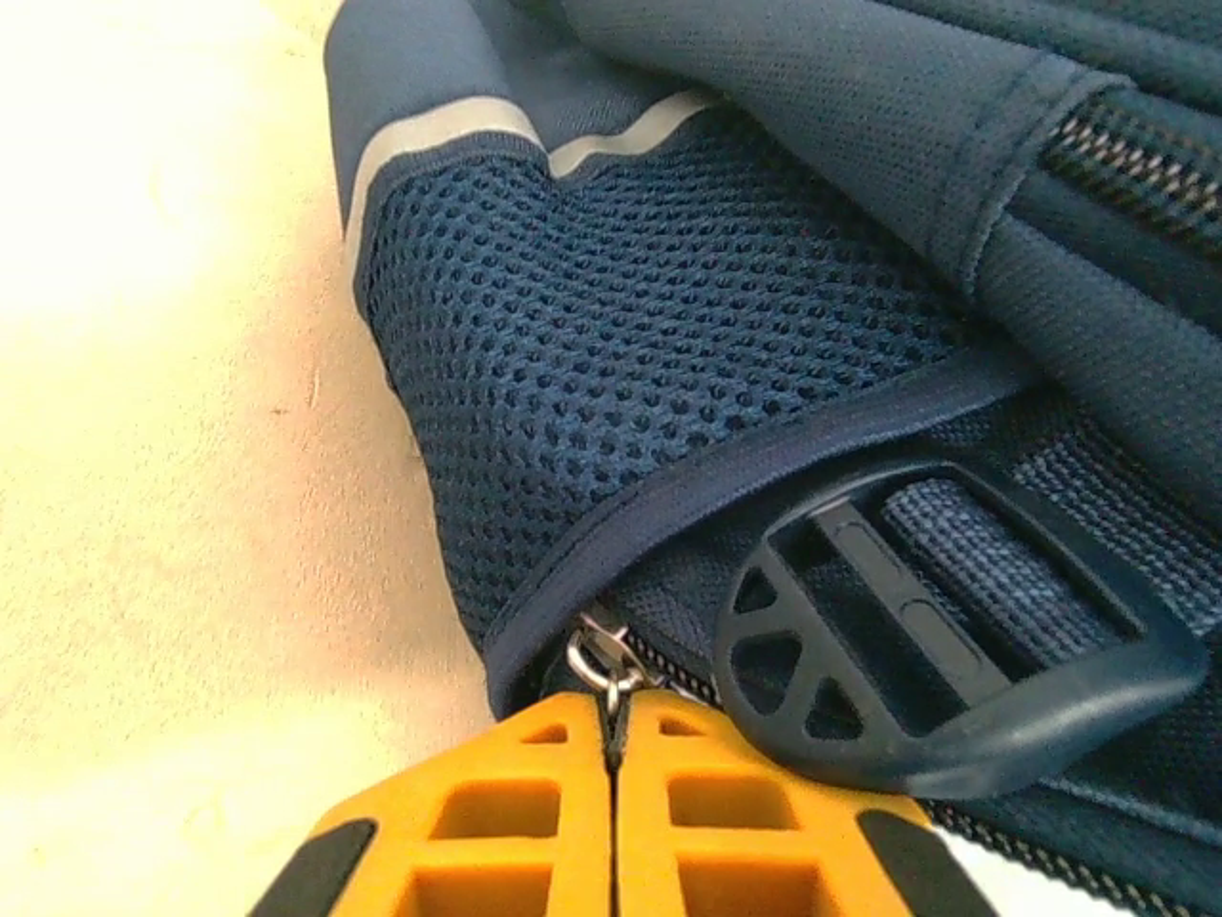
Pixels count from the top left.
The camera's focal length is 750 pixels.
Comparing the dark plastic buckle with the bag, the nearer to the camera is the dark plastic buckle.
The vector from the dark plastic buckle at pixel column 1016, row 734 to the bag at pixel column 795, row 319 has a length of 55 mm.
Width-wise, the dark plastic buckle comes in at 38 mm.
